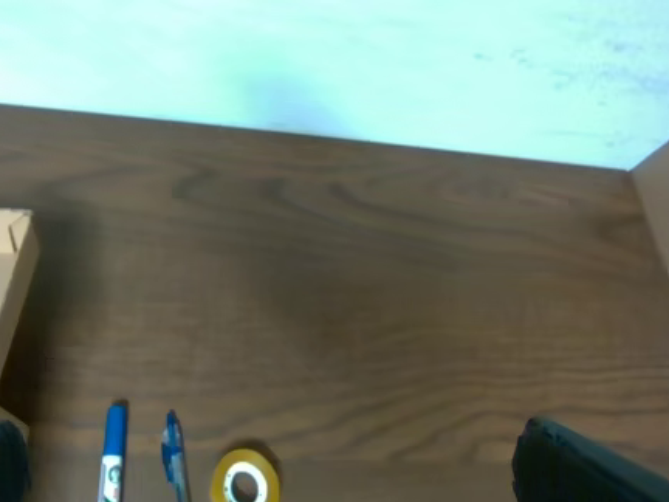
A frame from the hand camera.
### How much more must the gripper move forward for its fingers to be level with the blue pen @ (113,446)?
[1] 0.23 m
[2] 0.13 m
1

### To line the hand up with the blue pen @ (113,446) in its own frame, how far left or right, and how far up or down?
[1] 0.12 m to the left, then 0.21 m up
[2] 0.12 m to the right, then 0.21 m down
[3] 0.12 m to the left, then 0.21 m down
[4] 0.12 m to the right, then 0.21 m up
3

